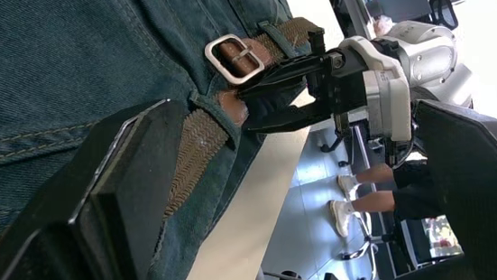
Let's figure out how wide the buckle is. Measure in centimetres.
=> 4.1
